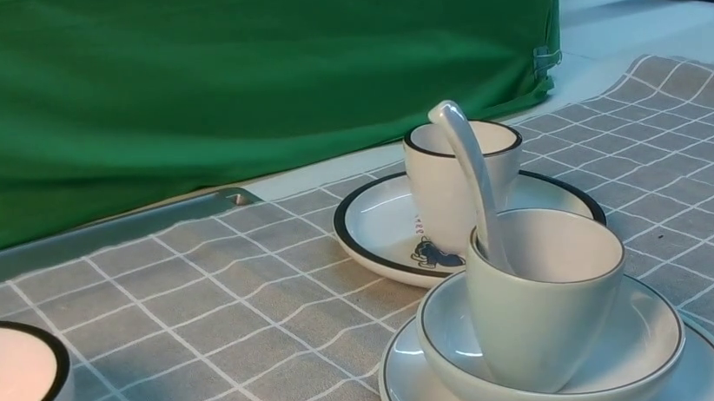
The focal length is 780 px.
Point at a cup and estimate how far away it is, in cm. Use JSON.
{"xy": [540, 308], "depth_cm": 34.4}
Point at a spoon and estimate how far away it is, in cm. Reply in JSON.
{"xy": [444, 115], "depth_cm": 34.3}
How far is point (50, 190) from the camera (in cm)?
56.1
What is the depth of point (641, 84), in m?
0.897
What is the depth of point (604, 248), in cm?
37.2
